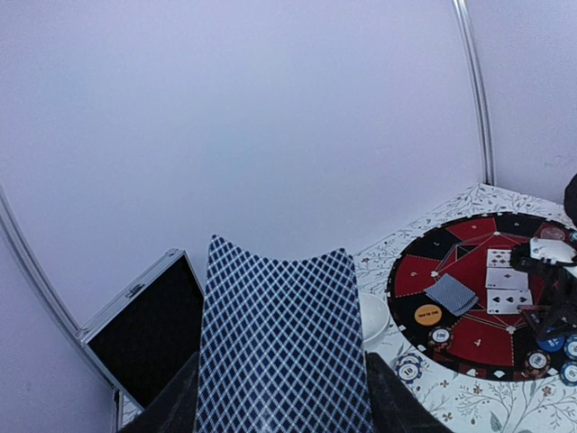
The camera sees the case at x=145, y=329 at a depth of 37 cm.
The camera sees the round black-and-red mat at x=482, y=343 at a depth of 38 cm.
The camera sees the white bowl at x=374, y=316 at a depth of 47 cm.
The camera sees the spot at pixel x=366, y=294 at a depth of 50 cm.
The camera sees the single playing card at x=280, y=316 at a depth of 10 cm.
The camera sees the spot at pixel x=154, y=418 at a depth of 6 cm.
